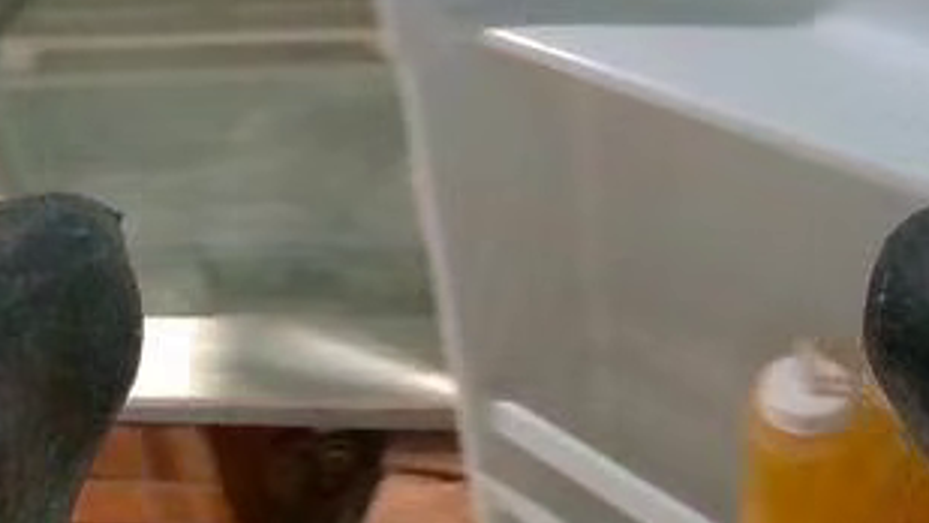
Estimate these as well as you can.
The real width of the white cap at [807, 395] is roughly 4 cm.
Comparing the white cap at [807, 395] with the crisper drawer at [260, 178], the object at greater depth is the crisper drawer.
